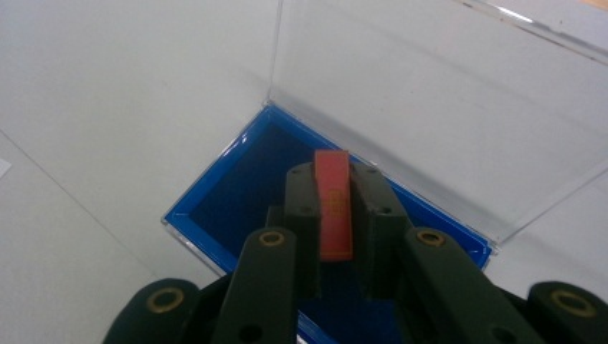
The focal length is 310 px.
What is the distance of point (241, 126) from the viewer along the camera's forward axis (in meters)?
0.189

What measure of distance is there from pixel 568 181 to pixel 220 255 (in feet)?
0.609

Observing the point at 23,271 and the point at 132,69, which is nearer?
the point at 23,271

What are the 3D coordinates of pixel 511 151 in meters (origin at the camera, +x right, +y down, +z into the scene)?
(0.117, -0.011, 0.174)

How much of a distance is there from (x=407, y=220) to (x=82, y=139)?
0.662 ft

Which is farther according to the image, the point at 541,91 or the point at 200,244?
the point at 541,91

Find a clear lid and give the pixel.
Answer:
(430, 108)

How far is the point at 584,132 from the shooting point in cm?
17.6

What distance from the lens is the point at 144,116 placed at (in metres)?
0.195

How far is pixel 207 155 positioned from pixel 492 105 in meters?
0.172

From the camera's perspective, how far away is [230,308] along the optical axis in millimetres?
51

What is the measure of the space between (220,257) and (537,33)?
0.241 meters

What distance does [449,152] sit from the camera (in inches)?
6.90

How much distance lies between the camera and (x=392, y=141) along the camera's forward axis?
180 mm

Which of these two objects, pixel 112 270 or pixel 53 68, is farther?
pixel 53 68

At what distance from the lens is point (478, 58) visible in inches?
7.82

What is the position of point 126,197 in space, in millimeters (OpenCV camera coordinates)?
(-100, 14, 176)

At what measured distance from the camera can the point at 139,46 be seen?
21.8 cm
